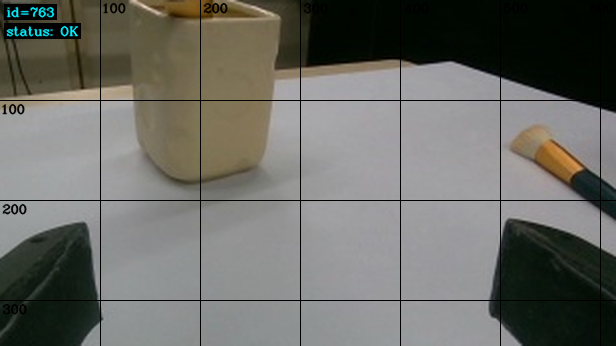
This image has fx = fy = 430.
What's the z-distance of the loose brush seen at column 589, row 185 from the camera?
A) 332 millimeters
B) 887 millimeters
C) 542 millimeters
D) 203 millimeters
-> A
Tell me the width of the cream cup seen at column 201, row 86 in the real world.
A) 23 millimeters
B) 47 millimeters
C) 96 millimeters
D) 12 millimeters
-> C
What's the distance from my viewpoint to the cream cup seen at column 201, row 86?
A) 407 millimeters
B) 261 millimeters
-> B
